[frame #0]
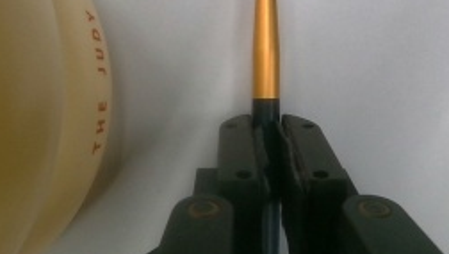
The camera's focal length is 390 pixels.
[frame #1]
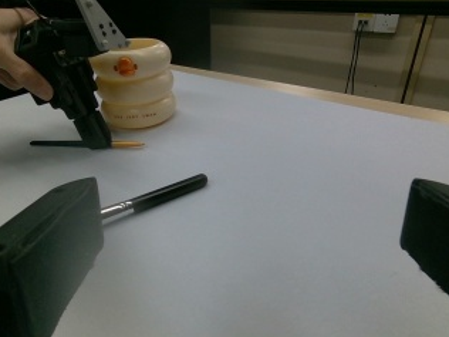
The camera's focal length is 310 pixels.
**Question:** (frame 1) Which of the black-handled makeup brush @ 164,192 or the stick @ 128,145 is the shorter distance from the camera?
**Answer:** The black-handled makeup brush, by the look of it.

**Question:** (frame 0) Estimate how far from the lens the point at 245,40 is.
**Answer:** I'd estimate 10.8 cm.

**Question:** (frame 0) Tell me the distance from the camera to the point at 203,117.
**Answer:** Around 10.8 cm.

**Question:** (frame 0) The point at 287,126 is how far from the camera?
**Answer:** Around 9.3 cm.

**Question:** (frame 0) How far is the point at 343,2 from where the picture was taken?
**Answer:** It's about 10.9 cm away.

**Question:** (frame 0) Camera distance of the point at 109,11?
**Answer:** The point at 109,11 sits about 10.4 cm away.

